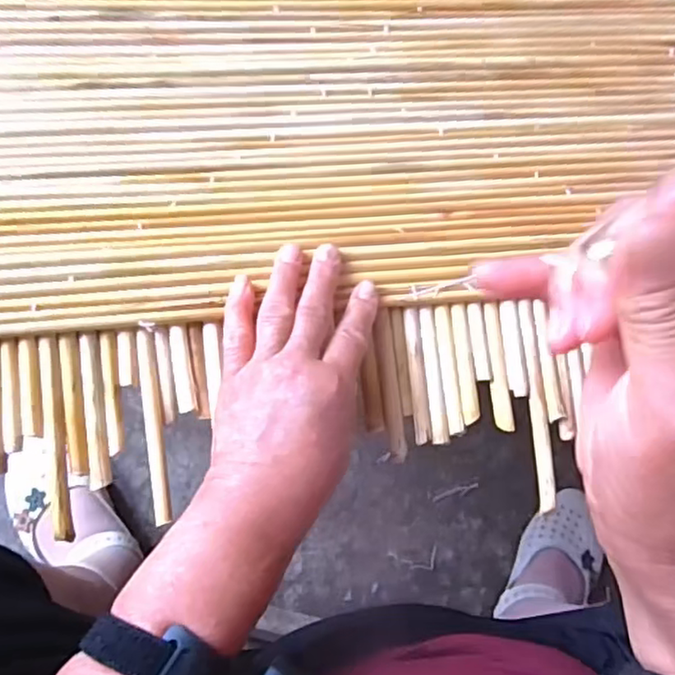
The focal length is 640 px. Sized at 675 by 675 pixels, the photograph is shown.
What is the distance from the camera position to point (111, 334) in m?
0.381

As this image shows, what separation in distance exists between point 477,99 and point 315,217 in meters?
0.137

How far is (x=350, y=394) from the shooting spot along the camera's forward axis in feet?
1.119

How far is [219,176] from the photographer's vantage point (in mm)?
396

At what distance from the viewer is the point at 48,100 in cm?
38.8

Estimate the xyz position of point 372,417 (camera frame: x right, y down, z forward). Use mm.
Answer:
(21, 52, 396)

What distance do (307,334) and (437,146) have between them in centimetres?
16.1

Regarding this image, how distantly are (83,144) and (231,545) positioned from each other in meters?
0.253

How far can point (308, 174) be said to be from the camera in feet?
1.326

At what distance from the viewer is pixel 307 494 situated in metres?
0.325

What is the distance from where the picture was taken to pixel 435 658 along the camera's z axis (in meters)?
0.356

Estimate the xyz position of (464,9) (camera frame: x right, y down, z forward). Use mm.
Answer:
(83, -214, 440)

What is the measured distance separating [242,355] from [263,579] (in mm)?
120

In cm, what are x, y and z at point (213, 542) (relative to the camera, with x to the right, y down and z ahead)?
(-6.0, 9.9, 29.9)

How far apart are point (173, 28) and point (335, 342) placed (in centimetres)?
22.5

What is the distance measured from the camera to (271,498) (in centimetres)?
31.3

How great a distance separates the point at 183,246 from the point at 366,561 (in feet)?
1.471

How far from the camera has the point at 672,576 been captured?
0.188m
